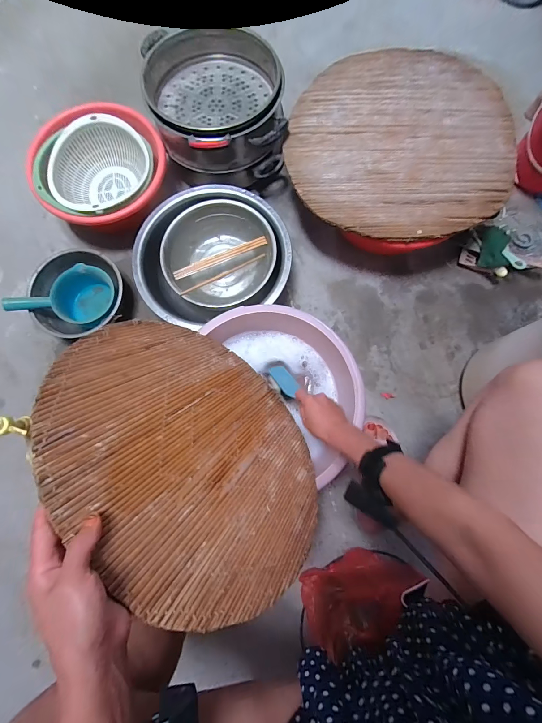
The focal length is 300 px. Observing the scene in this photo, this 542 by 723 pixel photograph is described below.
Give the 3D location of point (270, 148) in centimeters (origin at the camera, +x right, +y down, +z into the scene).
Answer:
(-0.1, -53.0, 75.4)

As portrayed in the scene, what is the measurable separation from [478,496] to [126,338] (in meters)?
0.52

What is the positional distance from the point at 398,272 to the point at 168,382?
64.1cm

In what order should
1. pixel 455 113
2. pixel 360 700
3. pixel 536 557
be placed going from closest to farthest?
1. pixel 536 557
2. pixel 360 700
3. pixel 455 113

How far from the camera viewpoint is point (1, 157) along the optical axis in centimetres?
85.9

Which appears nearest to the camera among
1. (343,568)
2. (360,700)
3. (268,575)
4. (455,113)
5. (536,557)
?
(536,557)

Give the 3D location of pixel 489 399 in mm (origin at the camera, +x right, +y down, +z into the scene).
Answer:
(278, 48, 388)

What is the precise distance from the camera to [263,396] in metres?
0.60

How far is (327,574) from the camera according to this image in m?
0.60

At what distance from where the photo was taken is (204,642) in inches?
24.65

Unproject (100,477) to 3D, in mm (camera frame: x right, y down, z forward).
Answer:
(-175, 118, 312)

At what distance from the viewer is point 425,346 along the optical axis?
0.74m

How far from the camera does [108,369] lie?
0.39 metres

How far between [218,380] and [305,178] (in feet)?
1.60

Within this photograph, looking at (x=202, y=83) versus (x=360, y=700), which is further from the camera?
(x=202, y=83)

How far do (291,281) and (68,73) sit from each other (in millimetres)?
957

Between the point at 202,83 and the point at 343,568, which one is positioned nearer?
the point at 343,568

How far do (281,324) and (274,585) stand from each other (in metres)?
0.47

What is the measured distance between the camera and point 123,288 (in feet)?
2.38

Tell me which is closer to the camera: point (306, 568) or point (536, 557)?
point (536, 557)

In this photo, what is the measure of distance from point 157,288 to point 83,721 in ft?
2.20

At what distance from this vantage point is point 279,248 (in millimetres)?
695

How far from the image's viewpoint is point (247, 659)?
0.63 meters
